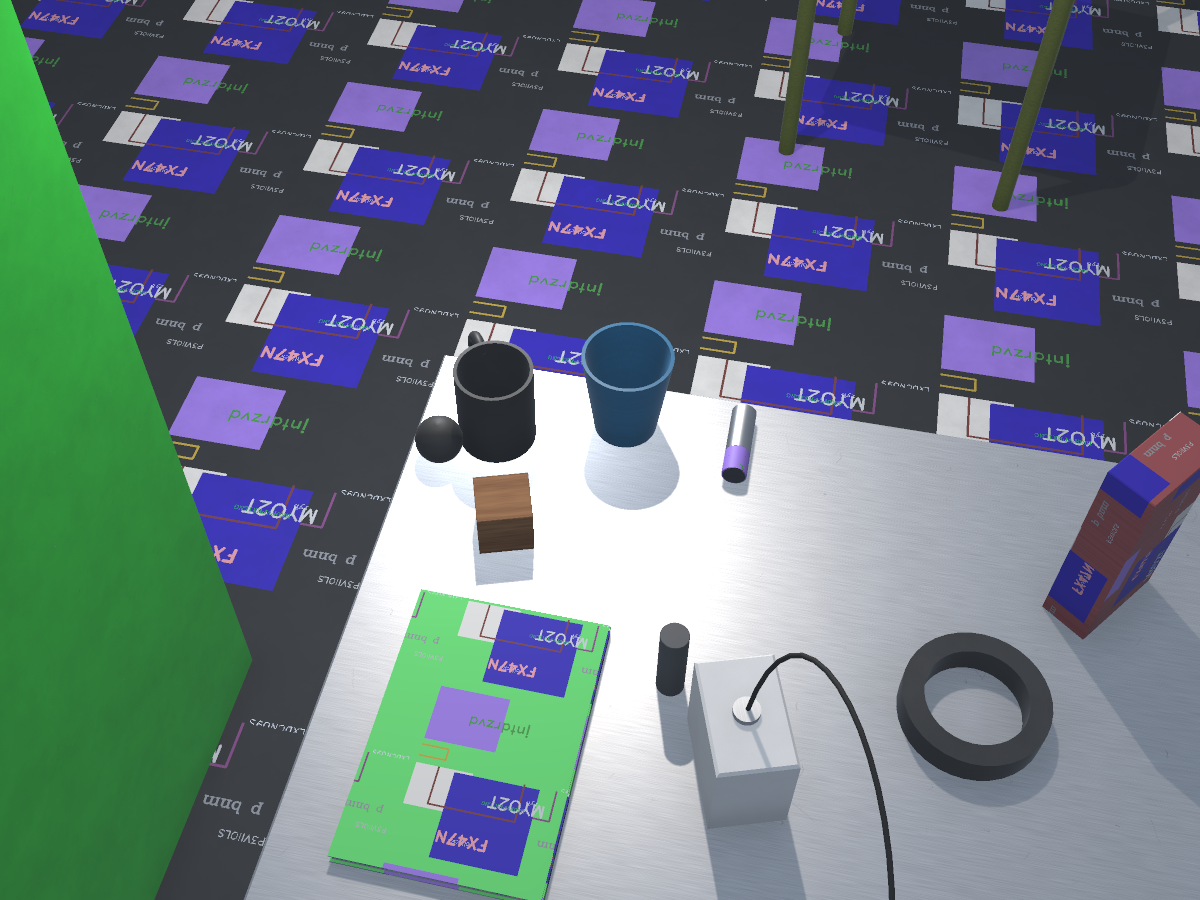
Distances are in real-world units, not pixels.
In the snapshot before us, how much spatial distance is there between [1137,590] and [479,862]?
1.810 feet

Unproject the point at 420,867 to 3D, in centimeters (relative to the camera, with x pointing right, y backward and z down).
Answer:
(-12.1, -93.8, 28.1)

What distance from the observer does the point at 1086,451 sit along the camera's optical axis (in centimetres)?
204.3

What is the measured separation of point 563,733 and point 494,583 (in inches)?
5.75

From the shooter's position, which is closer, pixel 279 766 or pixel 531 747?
pixel 531 747

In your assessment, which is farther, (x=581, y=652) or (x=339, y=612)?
(x=339, y=612)

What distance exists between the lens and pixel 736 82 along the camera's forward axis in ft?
8.45

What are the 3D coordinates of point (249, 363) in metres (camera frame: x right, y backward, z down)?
(-0.536, -2.131, -0.132)

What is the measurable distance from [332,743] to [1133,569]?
1.960ft

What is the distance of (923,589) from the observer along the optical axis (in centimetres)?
109.3

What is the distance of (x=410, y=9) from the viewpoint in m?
2.71

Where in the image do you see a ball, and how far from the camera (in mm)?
(439, 439), 1136 mm

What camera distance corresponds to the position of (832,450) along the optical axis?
1179mm

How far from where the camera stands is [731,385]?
211.5 cm

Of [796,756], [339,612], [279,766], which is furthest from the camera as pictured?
[339,612]

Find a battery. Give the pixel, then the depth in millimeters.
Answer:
(739, 443), 1156 millimeters

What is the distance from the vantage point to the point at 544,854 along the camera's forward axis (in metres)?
0.94

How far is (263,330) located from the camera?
217.5 cm

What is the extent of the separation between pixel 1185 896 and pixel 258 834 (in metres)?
1.09
